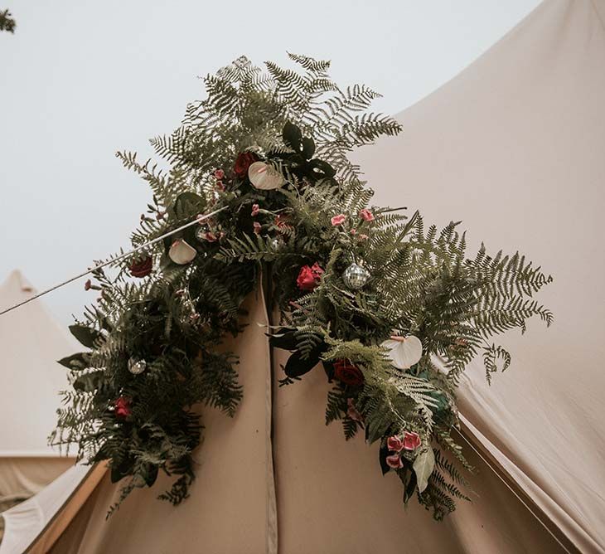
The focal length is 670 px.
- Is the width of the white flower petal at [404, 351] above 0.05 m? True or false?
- true
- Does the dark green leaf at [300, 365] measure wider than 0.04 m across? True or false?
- true
